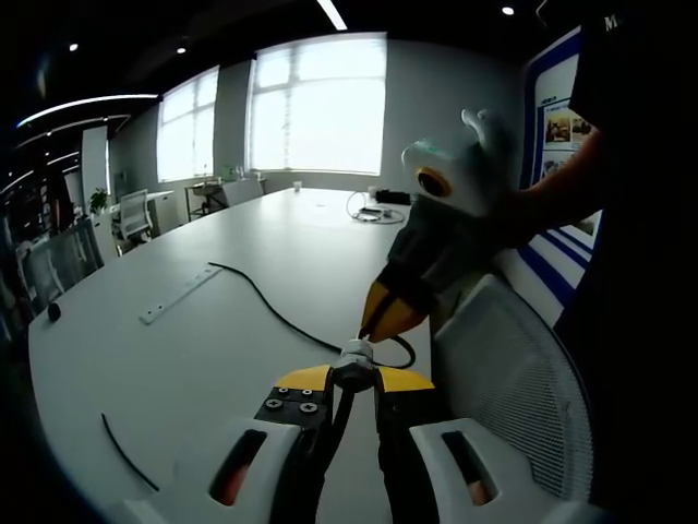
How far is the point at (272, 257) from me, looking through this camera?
That's 694 millimetres.
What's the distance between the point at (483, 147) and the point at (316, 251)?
I get 662 millimetres.
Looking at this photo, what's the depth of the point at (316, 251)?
Roughly 747 millimetres.
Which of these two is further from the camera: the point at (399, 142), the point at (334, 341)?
The farther one is the point at (399, 142).
